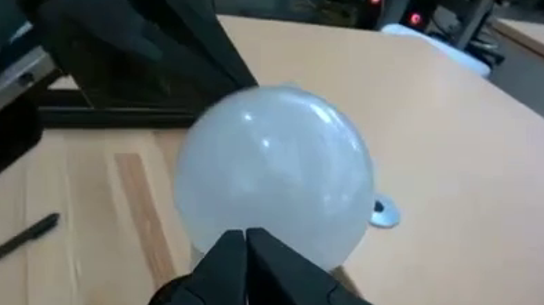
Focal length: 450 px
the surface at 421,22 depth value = 122 in
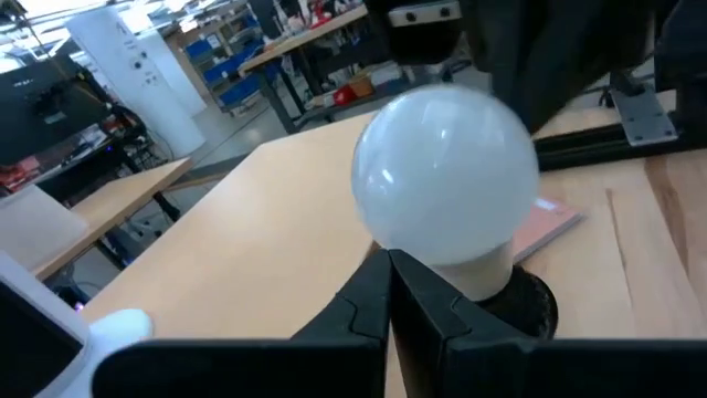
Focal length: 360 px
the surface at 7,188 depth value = 77 in
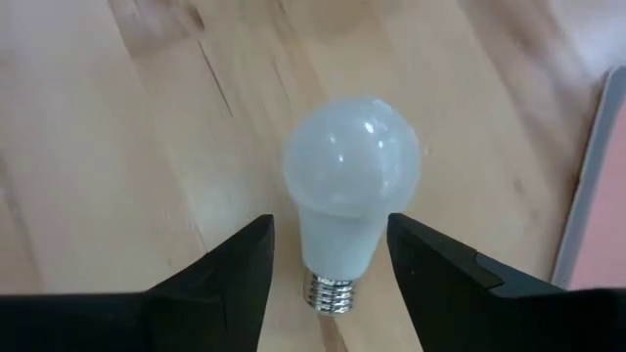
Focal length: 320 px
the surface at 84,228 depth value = 7 in
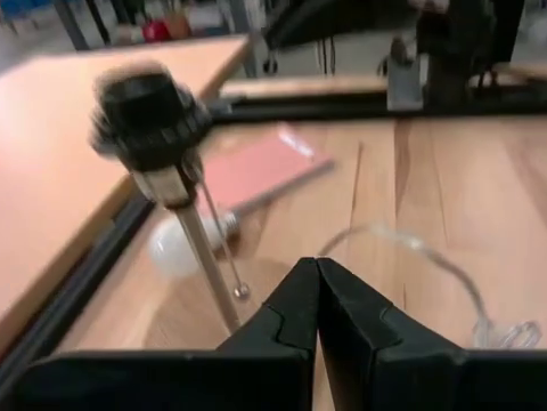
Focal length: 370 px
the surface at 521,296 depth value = 11 in
